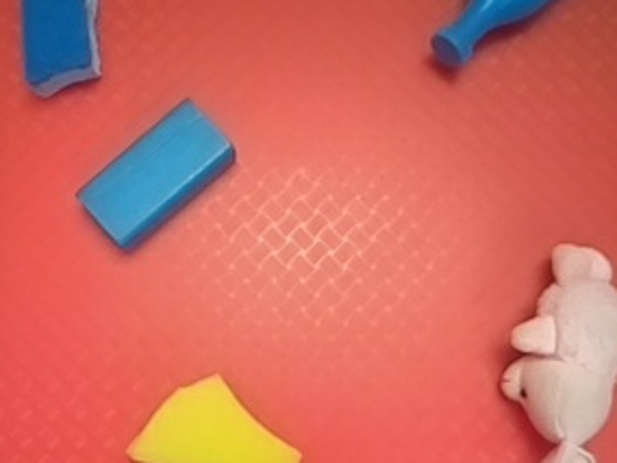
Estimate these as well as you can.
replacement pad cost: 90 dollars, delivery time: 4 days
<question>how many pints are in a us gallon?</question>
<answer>there are 8 pints in a us gallon.</answer>
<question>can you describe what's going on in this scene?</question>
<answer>a few objects are spread out on a red surface with a woven-looking texture. there are some blue items, a yellow piece with a curved edge and a pale pink plush toy. several of them are cut off by the edges of the photo.</answer>
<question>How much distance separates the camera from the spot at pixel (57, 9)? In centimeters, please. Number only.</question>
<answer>30.8</answer>
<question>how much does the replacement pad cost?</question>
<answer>the replacement pad costs 90 dollars.</answer>
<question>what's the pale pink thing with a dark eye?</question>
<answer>it looks like a soft stuffed animal toy.</answer>
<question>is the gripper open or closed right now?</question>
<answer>i can't tell, because no gripper fingers are visible in this photo.</answer>
